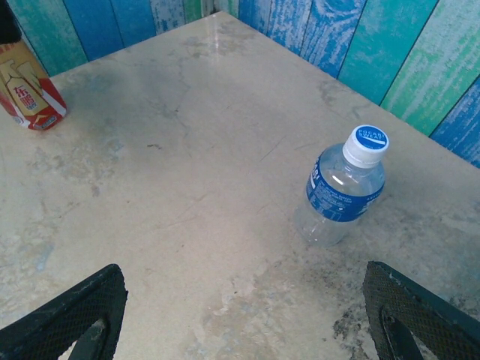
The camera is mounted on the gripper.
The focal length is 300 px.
If each had a box made to fit it snugly and you swapped their boxes, which would rattle around loosely, the bottle at 346,181 or the white cap at 365,146?
the white cap
The white cap at 365,146 sits toward which compass direction, west or east, if this photo was taken with the camera level and looking south?
west
